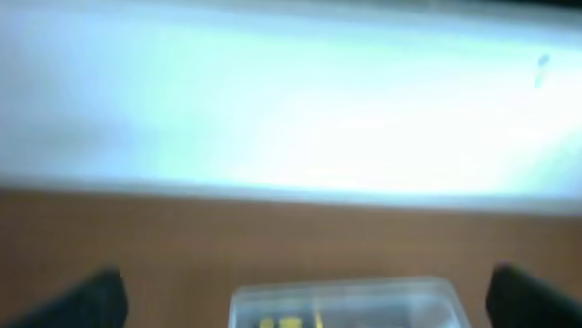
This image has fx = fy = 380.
Verify: the surface at (220, 207) has smaller depth from the camera than the surface at (130, 266). True or false?
false
Which of the surface at (554, 96) and the surface at (490, 251) is the camera farther from?
surface at (490, 251)
Guess how far the surface at (266, 299) is from the lens. I need it in cm. Digits only.
62.8
